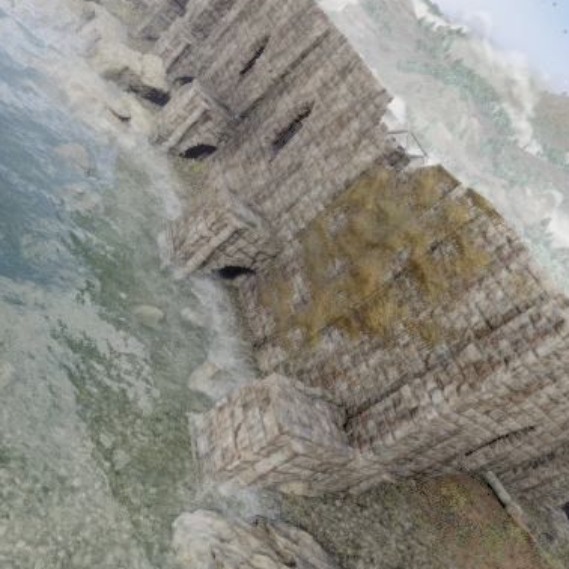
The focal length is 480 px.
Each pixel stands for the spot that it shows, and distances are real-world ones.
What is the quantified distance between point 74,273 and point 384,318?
10.2 m

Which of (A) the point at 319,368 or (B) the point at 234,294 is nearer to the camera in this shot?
(A) the point at 319,368

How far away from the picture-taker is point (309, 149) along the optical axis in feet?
71.7

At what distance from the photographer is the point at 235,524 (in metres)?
11.6

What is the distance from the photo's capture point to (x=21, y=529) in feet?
29.9

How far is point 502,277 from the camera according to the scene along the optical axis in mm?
13683

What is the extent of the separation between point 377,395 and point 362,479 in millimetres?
2705

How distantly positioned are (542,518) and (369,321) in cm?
1625

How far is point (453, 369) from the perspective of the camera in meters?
13.1

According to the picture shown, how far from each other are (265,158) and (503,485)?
18331 mm

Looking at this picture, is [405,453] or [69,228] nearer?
[405,453]

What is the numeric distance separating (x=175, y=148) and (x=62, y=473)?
1963 centimetres

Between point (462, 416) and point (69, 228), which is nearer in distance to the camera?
point (462, 416)

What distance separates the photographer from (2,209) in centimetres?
1567

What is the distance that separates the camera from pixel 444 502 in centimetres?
1675

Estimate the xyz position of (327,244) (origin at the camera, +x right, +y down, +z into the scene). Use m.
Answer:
(1.65, -1.47, 18.42)

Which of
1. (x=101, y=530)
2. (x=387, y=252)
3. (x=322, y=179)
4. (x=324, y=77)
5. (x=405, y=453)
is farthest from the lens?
(x=324, y=77)

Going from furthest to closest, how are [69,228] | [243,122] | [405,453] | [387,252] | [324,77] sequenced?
[243,122] > [324,77] > [69,228] > [387,252] > [405,453]

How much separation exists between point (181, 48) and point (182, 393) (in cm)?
2491

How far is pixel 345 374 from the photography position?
15.6 meters

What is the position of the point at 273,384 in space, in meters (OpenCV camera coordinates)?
(-0.30, 2.74, 12.92)

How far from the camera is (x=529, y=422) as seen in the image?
1563 cm

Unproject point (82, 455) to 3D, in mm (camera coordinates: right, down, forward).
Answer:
(-4752, 4038, 11124)
